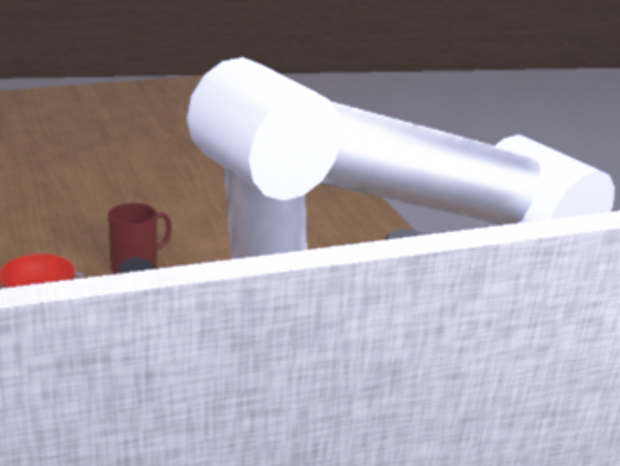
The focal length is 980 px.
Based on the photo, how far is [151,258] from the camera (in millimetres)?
1636

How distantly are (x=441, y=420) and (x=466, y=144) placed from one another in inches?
9.60

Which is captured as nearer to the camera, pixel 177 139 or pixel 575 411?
pixel 575 411

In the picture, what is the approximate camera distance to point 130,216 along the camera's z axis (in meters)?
1.664

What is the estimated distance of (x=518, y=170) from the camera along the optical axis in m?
0.842

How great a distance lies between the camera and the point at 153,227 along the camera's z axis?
1.616 meters

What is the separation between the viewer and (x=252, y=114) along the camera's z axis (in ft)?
2.317

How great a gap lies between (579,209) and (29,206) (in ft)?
4.104

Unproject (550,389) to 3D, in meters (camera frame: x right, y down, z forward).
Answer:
(0.173, 0.113, 0.718)

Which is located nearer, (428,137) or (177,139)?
(428,137)

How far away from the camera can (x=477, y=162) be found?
819 millimetres

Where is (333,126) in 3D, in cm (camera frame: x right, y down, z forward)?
(1.7, -7.8, 73.8)

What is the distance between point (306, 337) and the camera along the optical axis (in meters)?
0.616

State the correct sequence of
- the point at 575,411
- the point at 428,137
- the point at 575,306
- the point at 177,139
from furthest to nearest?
the point at 177,139, the point at 428,137, the point at 575,411, the point at 575,306

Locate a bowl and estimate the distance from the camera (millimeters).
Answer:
[36, 270], 1608 millimeters

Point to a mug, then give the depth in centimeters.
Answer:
(135,234), 159.6 centimeters

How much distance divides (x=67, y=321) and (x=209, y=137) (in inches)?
9.42

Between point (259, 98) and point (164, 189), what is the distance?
1.260m

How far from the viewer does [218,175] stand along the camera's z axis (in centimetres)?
202.3
